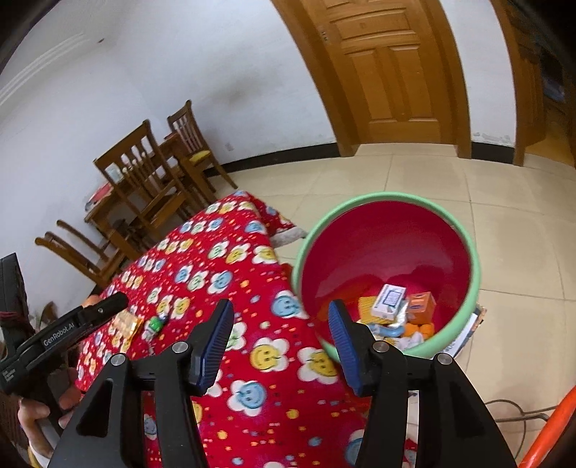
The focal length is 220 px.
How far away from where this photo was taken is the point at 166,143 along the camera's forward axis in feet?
3.967

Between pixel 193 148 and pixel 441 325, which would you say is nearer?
pixel 441 325

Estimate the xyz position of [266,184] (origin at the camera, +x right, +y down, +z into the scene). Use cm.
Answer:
(-13.3, -49.8, 174.9)

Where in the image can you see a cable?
(521,418)

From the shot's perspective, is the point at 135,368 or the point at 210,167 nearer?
the point at 135,368

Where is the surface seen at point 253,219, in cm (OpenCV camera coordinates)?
(-4.9, -4.4, 36.4)

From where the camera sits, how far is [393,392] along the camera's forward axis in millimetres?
51

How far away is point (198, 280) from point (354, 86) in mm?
1643

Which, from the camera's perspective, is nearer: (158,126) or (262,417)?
(262,417)

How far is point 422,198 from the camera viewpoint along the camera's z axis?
10.23 inches

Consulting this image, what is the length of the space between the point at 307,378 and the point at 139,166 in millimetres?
1338

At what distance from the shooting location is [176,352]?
0.227 ft

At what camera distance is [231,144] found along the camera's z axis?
2.030 metres

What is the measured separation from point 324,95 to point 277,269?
145.9 cm

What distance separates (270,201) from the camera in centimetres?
155.3

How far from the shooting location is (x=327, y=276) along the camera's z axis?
363mm

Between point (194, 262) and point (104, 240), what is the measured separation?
2261 mm

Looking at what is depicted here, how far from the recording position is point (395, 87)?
3.554 ft

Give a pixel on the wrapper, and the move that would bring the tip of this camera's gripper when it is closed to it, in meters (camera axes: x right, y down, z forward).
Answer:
(124, 326), offset (-0.267, 0.098, 0.158)
